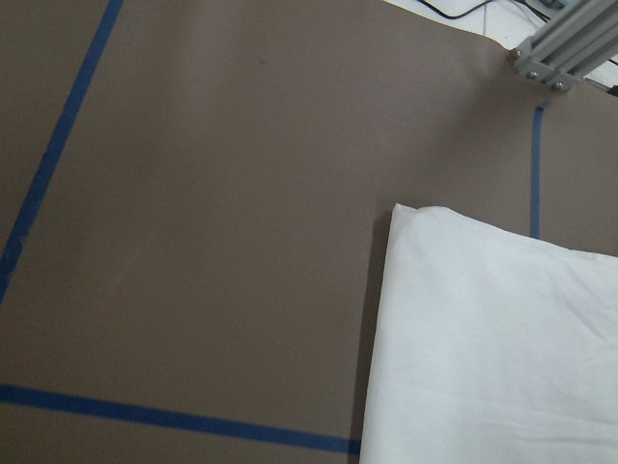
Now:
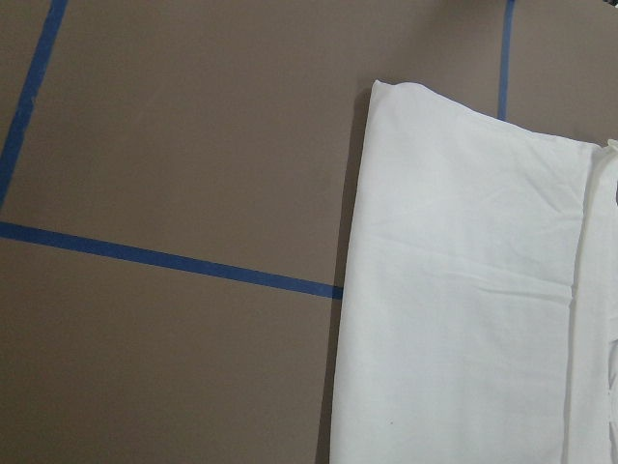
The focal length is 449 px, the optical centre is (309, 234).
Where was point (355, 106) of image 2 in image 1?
[375, 232]
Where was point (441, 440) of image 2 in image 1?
out of view
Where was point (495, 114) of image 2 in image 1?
[528, 232]
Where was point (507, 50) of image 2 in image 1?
[537, 163]
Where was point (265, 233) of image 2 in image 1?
[273, 381]
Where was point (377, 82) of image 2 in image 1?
[397, 207]
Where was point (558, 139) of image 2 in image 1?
[598, 257]
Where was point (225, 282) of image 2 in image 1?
[226, 442]
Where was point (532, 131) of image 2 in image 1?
[569, 250]
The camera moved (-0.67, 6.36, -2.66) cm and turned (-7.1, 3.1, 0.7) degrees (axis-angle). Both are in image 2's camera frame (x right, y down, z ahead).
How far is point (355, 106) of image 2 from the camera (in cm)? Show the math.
In image 1: (375, 232)
Lens distortion: small
Corrected for the turn = (375, 232) rotated by (7.1, -3.1, -0.7) degrees = (350, 176)
Parallax in y = 176 − 106 = 70 px
Pixels from centre = 176 − 234 = -58 px
Depth = (focal length × move down − pixels from centre × move ahead) ÷ parallax = (449 × 6.36 − (-58) × (-2.66)) ÷ 70 = (2855.64 − 154.28) ÷ 70 = 2701.36 ÷ 70 = 38.6 cm
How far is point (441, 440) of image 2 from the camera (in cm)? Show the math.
In image 1: out of view, so can't triangulate
Estimated depth ≈ 36.1 cm
